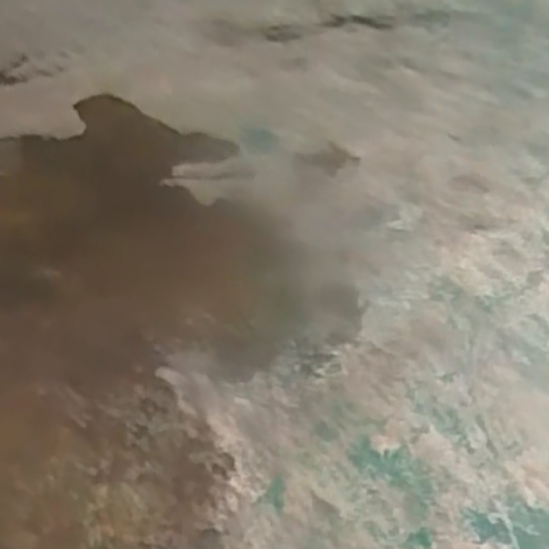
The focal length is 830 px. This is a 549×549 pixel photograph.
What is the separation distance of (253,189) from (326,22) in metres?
0.701

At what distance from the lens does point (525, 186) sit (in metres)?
1.246

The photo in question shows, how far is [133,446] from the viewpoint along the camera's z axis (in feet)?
2.470

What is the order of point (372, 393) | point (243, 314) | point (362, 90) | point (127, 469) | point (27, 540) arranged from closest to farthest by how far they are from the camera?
point (27, 540) < point (127, 469) < point (372, 393) < point (243, 314) < point (362, 90)

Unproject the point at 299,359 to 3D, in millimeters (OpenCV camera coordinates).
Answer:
(26, 91, 890)

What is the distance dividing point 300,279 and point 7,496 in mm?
453

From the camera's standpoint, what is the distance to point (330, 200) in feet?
4.031

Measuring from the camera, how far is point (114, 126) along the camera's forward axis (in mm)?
1302

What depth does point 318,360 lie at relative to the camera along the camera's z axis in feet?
2.955

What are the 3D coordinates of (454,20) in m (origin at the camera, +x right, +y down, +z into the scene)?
(0.337, -0.476, 1.604)

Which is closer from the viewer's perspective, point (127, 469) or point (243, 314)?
point (127, 469)

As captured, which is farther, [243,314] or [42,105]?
[42,105]

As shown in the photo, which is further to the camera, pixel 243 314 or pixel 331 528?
pixel 243 314

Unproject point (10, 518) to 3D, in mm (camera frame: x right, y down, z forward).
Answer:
(-218, 202, 674)

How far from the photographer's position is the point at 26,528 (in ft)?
2.176

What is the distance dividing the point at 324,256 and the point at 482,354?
0.257 m

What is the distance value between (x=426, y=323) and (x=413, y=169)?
0.945 ft

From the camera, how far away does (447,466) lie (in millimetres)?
790

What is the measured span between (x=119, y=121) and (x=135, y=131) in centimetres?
4.7

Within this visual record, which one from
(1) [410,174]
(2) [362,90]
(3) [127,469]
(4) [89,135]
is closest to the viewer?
(3) [127,469]

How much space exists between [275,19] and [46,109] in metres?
0.687

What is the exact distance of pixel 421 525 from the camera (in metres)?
0.716

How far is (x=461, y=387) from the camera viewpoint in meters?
0.884
